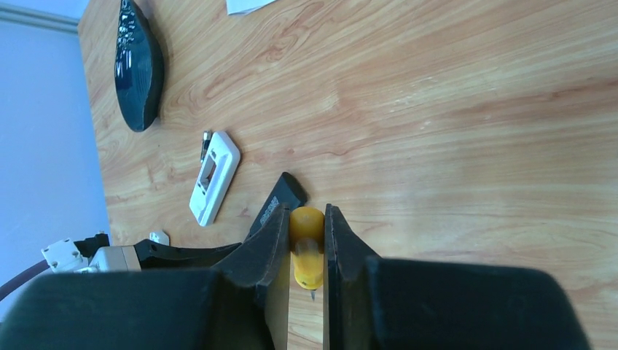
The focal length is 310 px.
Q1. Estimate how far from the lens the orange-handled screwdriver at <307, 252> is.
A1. I'd say 0.130 metres.

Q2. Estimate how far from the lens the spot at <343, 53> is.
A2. I'd say 0.255 metres.

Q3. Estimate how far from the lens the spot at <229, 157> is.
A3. I'd say 0.352 metres.

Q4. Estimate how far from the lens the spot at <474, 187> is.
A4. I'd say 0.198 metres.

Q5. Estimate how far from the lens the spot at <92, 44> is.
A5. I'd say 0.722 metres.

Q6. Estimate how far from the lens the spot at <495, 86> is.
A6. I'd say 0.184 metres.

